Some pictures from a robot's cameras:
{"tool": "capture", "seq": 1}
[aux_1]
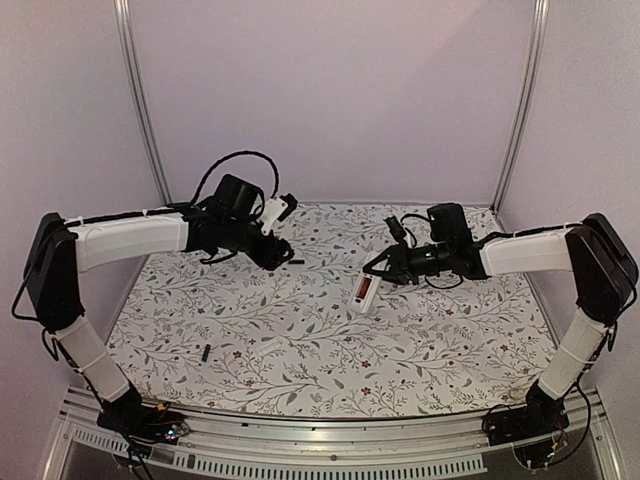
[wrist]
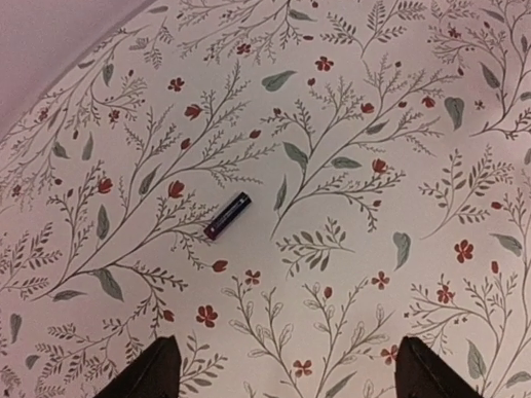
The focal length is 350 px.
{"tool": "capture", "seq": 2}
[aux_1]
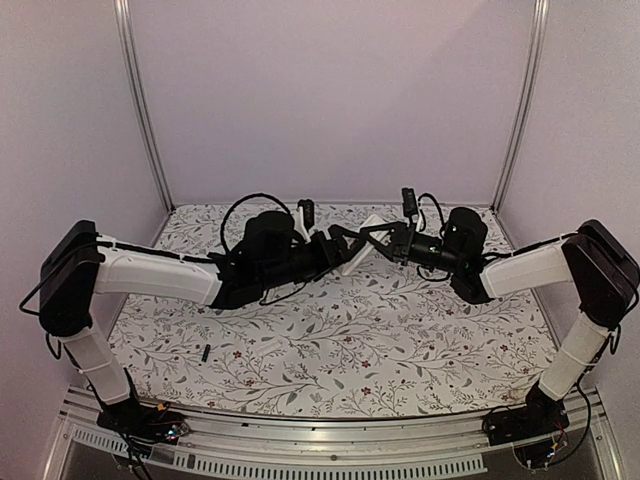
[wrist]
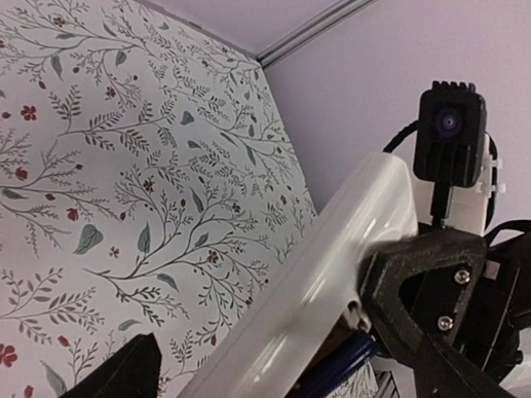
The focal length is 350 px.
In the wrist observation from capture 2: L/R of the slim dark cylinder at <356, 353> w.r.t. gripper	right
